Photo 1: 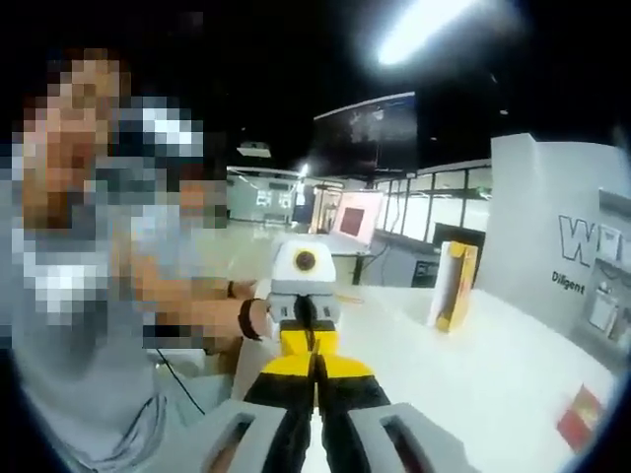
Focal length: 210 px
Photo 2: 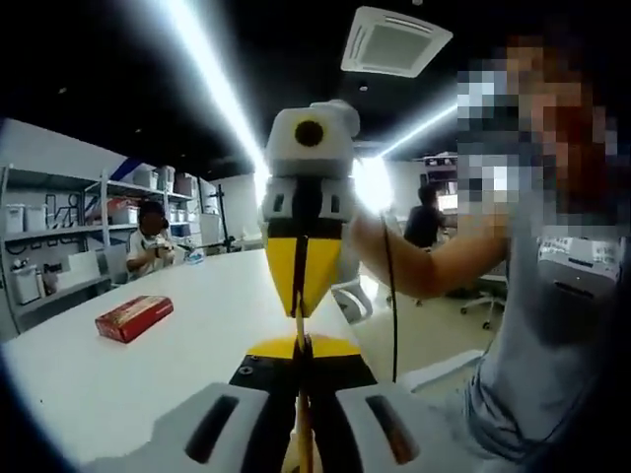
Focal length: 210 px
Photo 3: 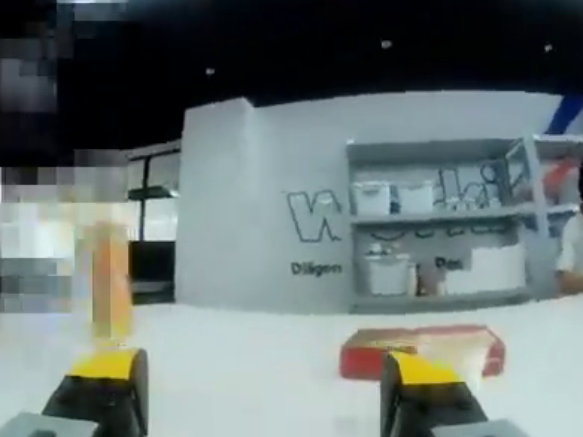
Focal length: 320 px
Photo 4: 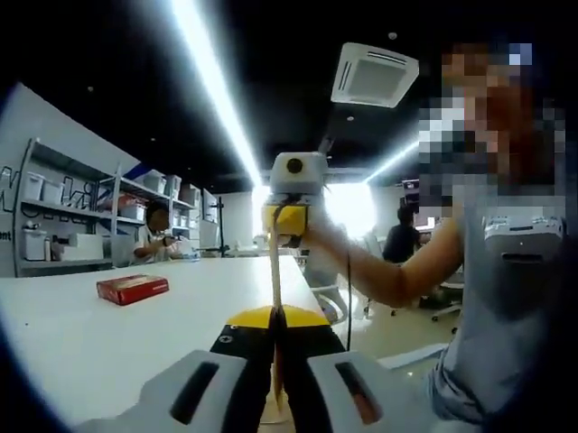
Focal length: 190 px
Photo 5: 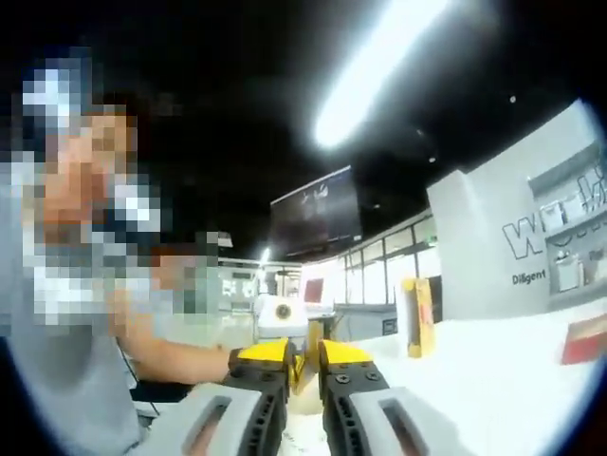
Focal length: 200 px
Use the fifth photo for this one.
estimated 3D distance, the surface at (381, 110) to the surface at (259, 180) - 191.8 centimetres
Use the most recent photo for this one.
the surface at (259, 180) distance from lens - 276.2 centimetres
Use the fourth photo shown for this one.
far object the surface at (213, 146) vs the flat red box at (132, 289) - the surface at (213, 146)
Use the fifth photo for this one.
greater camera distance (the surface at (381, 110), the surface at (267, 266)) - the surface at (267, 266)
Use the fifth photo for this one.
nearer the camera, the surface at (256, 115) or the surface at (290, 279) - the surface at (256, 115)
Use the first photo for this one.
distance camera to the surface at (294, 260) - 23.7 centimetres
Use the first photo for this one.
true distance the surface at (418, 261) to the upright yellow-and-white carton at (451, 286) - 180.4 centimetres
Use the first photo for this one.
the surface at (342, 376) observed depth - 7.9 centimetres
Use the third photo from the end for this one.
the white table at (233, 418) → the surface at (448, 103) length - 332.1 centimetres
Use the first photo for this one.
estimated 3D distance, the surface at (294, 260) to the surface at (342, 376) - 17.0 centimetres
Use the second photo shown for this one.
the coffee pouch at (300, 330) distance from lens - 11.1 centimetres
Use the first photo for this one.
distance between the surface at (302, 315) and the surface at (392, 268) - 241.9 centimetres
